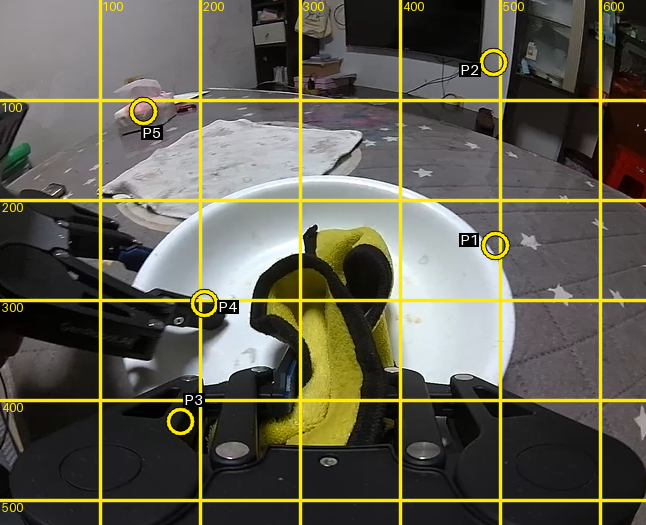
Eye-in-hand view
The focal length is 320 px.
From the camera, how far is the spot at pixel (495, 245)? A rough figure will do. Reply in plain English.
The range from the camera to the spot at pixel (495, 245) is 26 cm.
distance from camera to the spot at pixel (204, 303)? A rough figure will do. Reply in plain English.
The camera's distance to the spot at pixel (204, 303) comes out to 18 cm.
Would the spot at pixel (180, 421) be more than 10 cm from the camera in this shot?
no
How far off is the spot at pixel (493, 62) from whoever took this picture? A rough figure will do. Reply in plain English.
The camera sees the spot at pixel (493, 62) at a depth of 162 cm.
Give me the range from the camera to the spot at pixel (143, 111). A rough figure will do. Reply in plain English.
In this image, the depth of the spot at pixel (143, 111) is roughly 55 cm.
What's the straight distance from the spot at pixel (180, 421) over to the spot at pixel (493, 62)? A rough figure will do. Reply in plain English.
Taking depth into account, the spot at pixel (180, 421) and the spot at pixel (493, 62) are 237 cm apart.
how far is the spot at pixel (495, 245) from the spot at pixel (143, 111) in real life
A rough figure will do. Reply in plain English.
Going straight from the spot at pixel (143, 111) to the spot at pixel (495, 245) covers 67 cm.
